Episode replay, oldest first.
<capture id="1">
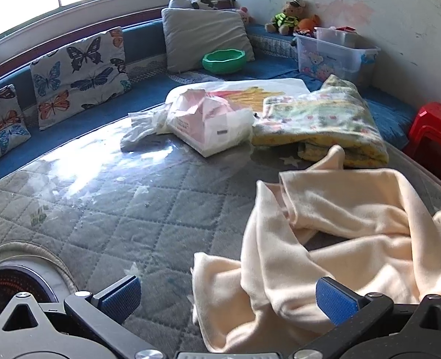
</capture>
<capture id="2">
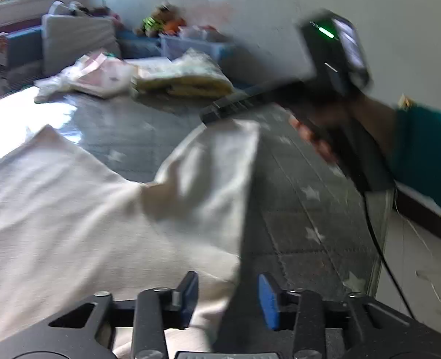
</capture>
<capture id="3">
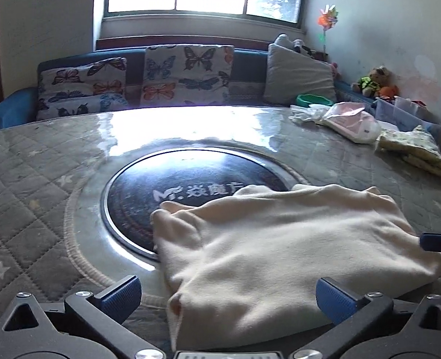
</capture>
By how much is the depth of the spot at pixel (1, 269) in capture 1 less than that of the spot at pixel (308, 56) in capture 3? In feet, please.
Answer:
5.9 ft
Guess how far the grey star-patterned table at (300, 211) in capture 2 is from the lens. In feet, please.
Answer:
0.9 ft
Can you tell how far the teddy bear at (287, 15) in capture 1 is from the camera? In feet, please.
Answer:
5.2 ft
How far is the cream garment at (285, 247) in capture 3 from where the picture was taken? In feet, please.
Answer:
0.7 ft
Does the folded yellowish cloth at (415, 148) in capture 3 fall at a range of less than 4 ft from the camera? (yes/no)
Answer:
yes
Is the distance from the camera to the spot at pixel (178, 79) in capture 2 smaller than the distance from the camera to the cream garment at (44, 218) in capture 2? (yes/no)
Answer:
no
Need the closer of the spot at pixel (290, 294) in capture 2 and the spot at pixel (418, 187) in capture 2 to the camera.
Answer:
the spot at pixel (290, 294) in capture 2
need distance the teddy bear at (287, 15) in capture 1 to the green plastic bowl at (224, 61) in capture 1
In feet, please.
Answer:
2.1 ft
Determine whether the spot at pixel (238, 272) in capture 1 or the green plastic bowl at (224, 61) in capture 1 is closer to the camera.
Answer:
the spot at pixel (238, 272) in capture 1
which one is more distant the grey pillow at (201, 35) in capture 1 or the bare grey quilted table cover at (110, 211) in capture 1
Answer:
the grey pillow
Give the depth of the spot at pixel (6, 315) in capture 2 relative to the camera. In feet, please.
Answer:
0.4 ft
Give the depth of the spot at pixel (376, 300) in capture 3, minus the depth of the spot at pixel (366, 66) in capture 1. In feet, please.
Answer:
-3.7 ft
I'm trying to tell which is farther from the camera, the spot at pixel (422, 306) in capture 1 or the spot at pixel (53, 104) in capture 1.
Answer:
the spot at pixel (53, 104) in capture 1
